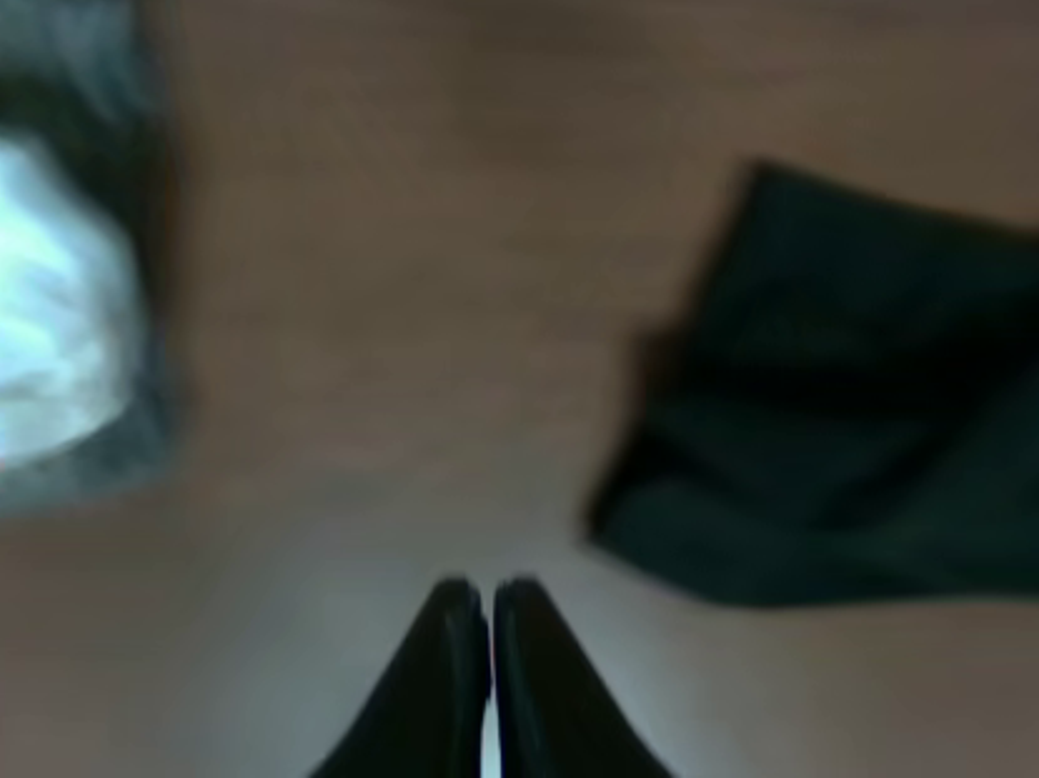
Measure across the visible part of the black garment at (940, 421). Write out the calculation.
Physical span ≈ 17.8 cm
Endpoints: (940, 216), (940, 594)
Apparent span = 594 - 216 = 378 px
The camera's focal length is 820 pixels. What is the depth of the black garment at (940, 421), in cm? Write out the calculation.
Depth = focal length * physical span / apparent span = 820 * 17.8 / 378 = 38.6 cm
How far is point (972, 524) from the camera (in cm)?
37.2
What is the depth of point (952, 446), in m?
0.374
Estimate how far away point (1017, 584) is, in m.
0.376
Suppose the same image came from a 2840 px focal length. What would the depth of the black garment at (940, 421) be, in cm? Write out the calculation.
Depth = focal length * physical span / apparent span = 2840 * 17.8 / 378 = 133.7 cm
